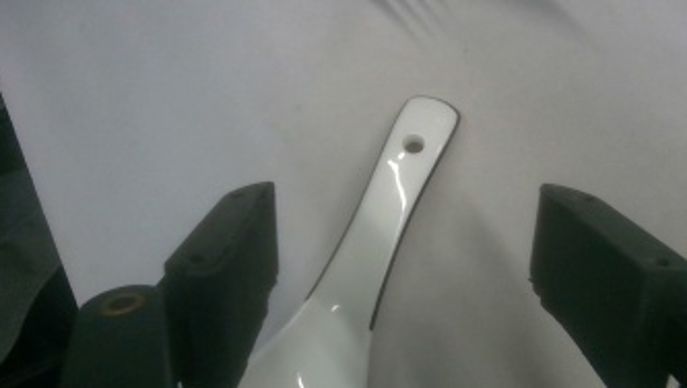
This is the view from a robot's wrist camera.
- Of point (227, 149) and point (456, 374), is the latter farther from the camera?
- no
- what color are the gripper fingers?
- They're black.
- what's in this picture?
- A glossy spoon with a hole in its handle lies on a pale surface between two dark gripper fingers, with the tines of what looks like a fork at the top edge.
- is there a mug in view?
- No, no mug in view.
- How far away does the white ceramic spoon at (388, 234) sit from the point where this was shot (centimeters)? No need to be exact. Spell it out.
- twelve centimetres
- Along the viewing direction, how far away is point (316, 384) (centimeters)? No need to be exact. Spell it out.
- twelve centimetres
